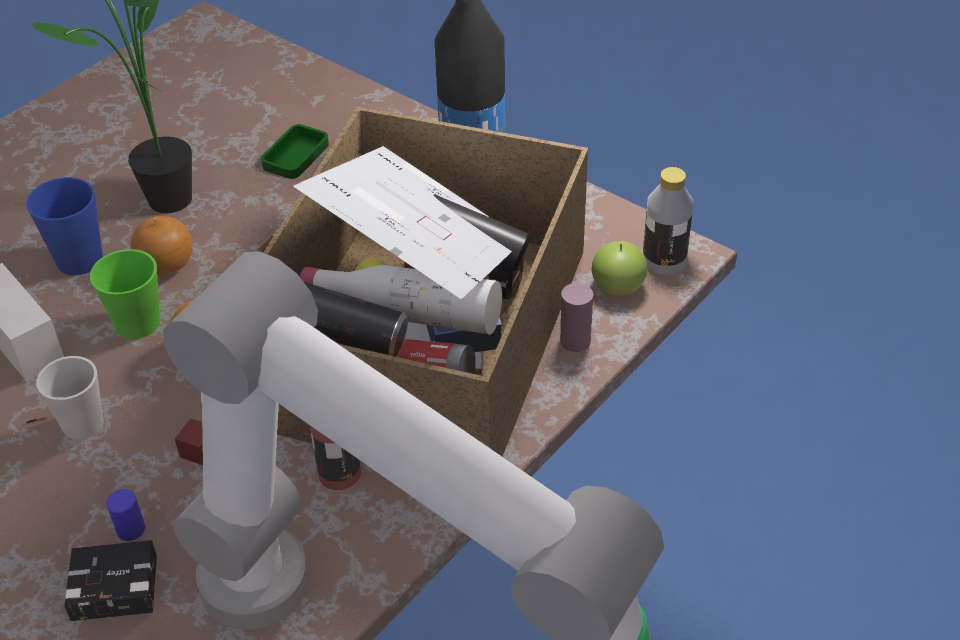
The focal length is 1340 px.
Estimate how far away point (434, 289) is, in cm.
147.4
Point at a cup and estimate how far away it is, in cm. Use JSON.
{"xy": [133, 305], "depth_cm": 159.1}
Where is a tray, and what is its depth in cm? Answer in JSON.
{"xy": [295, 151], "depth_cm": 189.4}
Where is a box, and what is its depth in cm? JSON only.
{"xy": [111, 580], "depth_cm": 135.5}
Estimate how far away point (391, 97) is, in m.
1.99
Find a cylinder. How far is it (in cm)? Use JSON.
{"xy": [576, 317], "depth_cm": 156.8}
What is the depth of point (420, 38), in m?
3.71
